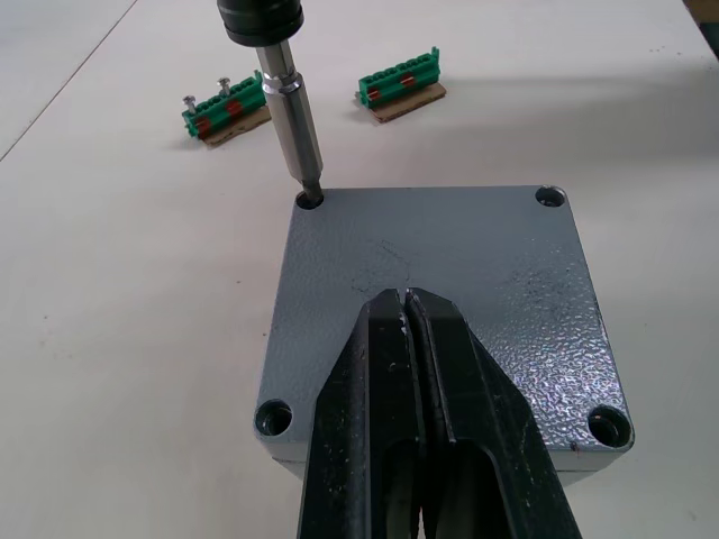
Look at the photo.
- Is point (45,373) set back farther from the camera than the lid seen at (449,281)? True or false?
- True
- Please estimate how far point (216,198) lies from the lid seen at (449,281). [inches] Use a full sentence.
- The actual distance between point (216,198) and the lid seen at (449,281) is close to 6 in.
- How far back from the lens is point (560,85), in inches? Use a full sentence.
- From the viewpoint of this photo, point (560,85) is 10 in away.
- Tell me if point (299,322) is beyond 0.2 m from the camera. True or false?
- False
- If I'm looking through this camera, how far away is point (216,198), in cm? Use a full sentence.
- The depth of point (216,198) is 22 cm.
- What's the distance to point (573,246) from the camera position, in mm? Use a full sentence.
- Point (573,246) lies at roughly 111 mm from the camera.
